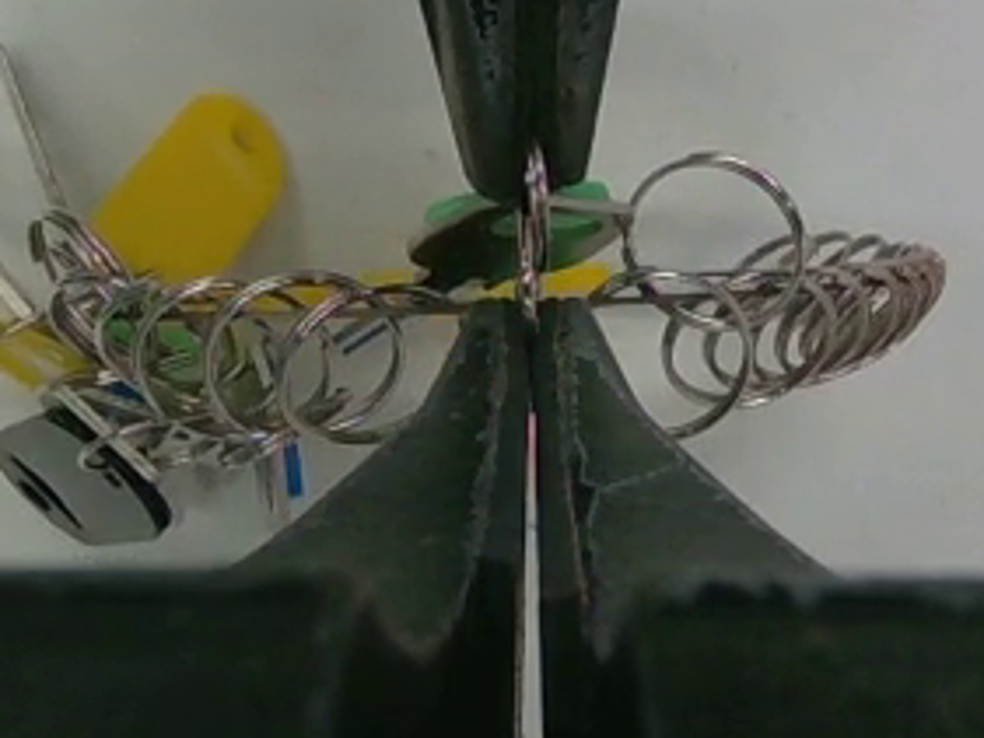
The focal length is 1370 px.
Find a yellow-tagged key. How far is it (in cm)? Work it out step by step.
Location: (183, 215)
Edge pixels: (149, 152), (251, 237)
Span in pixels = √((251 − 149)² + (237 − 152)²) = 133 px
Physical span ≈ 2.1 cm
Depth = focal length × physical span ÷ span in pixels = 1370 × 2.1 ÷ 133 = 21.6 cm
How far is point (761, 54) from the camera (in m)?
0.285
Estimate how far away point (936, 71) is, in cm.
30.5
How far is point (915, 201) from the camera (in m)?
0.296
